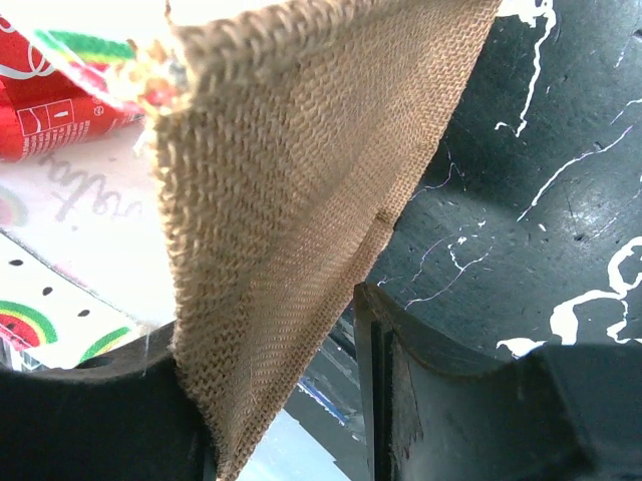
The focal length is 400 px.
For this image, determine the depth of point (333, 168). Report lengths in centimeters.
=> 9.5cm
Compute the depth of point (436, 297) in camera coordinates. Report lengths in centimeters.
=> 22.0cm
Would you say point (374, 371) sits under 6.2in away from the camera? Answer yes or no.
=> Yes
